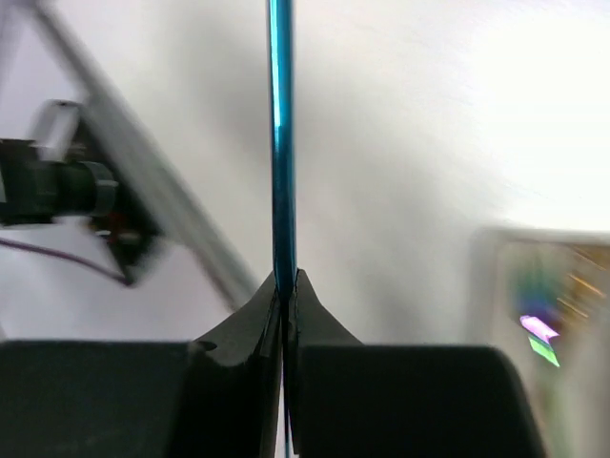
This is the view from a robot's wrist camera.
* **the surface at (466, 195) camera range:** 0.259 metres
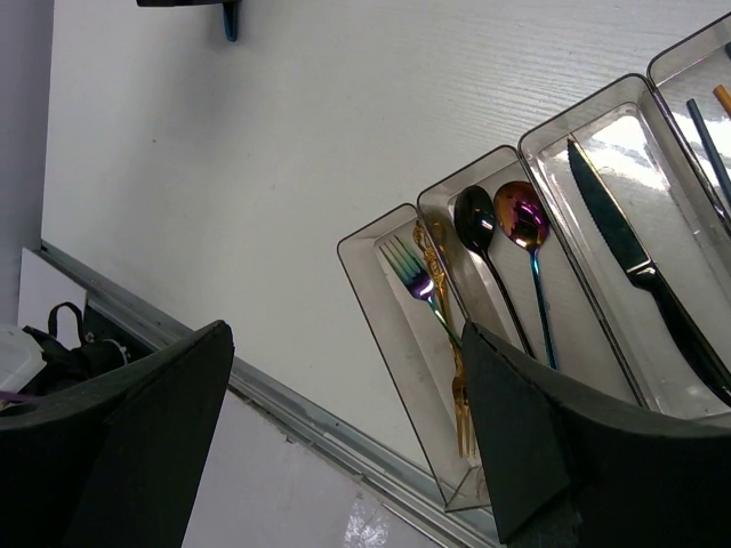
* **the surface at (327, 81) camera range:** 0.421 metres
